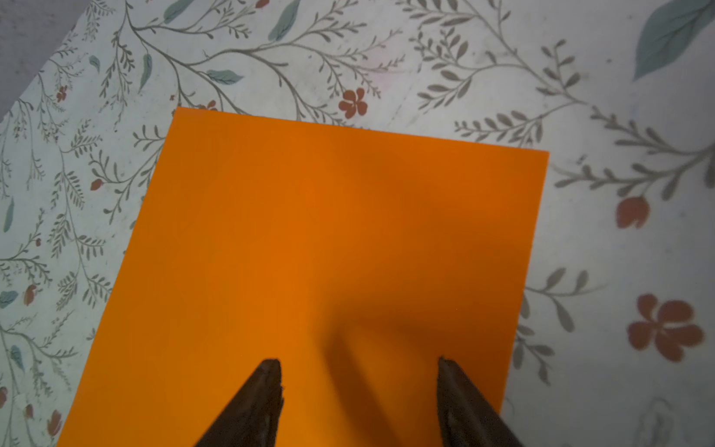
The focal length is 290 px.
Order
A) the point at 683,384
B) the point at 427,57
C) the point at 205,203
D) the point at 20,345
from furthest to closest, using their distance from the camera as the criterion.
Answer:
the point at 20,345 > the point at 205,203 > the point at 427,57 > the point at 683,384

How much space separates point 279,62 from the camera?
151 millimetres

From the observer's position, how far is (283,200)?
13.5 centimetres

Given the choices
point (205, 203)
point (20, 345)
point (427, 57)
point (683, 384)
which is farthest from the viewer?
point (20, 345)

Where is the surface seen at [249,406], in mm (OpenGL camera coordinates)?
(-27, -42, -74)

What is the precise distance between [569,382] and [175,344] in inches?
6.30

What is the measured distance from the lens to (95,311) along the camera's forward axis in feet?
0.549

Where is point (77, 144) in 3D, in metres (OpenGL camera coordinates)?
(-0.198, 0.053, -0.205)

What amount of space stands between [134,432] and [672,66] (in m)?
0.255

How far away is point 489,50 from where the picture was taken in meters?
0.113

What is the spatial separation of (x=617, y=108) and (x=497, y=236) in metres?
0.056

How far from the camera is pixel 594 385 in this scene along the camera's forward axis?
8.6 cm

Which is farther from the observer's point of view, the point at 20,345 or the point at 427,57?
the point at 20,345

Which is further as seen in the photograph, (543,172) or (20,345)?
(20,345)

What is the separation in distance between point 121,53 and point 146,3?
0.039 m

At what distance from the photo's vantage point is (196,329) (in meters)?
0.140

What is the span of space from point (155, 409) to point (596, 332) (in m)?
0.181

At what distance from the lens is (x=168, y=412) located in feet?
0.449

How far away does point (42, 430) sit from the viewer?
0.543 ft

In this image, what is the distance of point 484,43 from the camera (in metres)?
0.114

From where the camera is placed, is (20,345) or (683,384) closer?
(683,384)

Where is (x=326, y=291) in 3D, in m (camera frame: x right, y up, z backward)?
(-0.013, -0.026, -0.120)

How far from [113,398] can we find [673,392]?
223 mm
